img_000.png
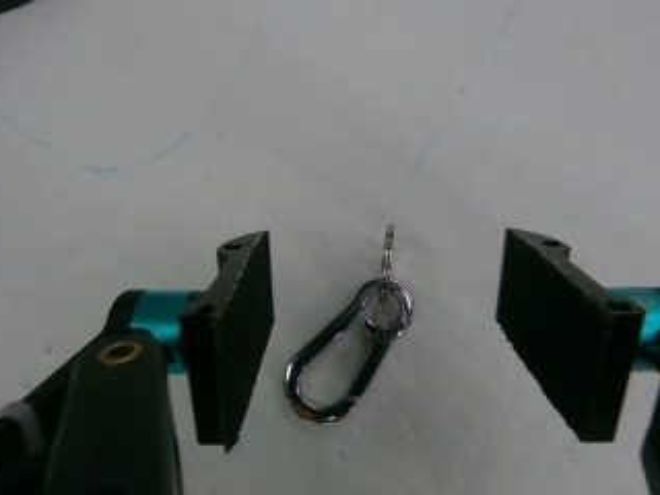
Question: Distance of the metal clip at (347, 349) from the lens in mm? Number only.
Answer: 140

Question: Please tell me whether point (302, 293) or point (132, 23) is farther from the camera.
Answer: point (132, 23)

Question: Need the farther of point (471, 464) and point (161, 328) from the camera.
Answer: point (471, 464)

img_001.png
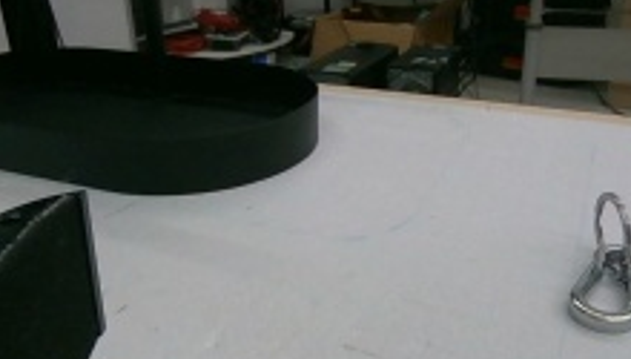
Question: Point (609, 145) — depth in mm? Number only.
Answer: 361

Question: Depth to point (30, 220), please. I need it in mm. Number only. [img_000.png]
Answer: 154

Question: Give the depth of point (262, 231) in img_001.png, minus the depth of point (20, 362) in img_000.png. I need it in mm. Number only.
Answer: 139

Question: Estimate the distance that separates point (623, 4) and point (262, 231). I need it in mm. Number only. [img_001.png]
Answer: 2197

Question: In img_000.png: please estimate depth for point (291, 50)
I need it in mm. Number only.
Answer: 167

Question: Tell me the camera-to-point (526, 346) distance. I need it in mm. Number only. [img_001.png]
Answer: 203

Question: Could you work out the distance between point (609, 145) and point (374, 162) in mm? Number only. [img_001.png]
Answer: 140

